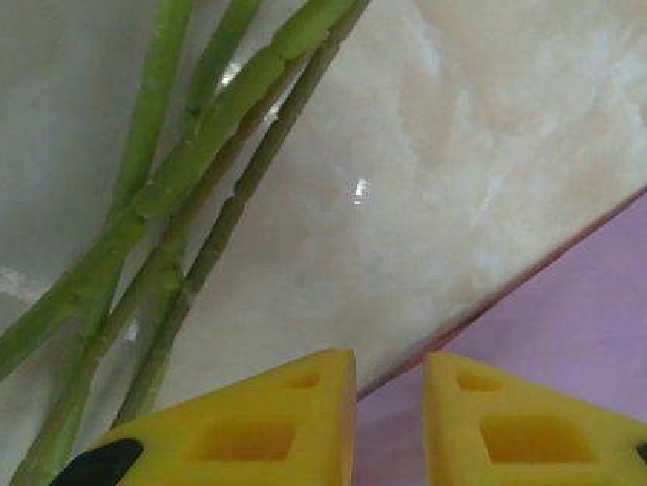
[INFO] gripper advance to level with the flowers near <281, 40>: 2.9 cm
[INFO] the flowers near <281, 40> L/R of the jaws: left
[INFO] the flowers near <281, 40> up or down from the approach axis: up
